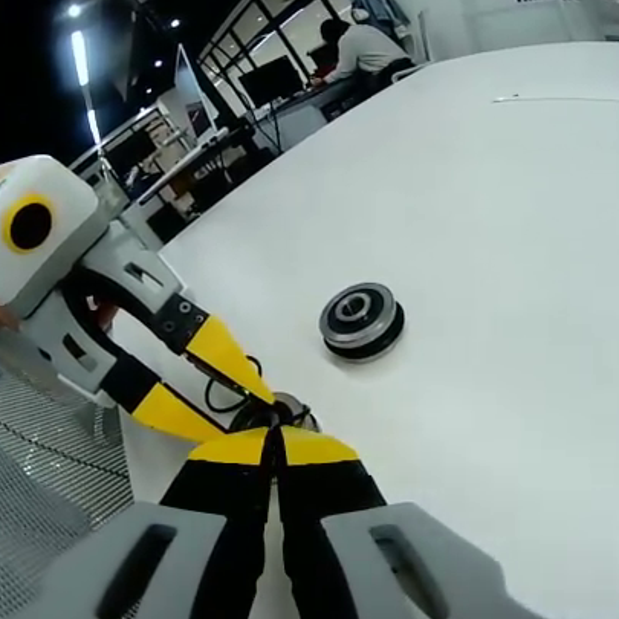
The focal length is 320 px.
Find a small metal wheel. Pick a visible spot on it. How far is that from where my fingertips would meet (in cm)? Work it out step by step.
Where the fingertips would meet: pixel (273, 423), depth ≈ 12.5 cm
Small metal wheel: pixel (362, 321), depth ≈ 15.1 cm
Forward = object depth − fingertip depth = 15.1 − 12.5 = 2.6 cm
Right of the fingertips ≈ 4.4 cm
Down from the fingertips ≈ -3.9 cm
Distance = √(forward² + right² + down²) = √(2.6² + 4.4² + (-3.9)²) = 6.4 cm
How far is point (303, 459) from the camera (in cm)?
8.2
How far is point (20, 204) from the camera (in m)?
0.110
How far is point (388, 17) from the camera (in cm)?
158.0
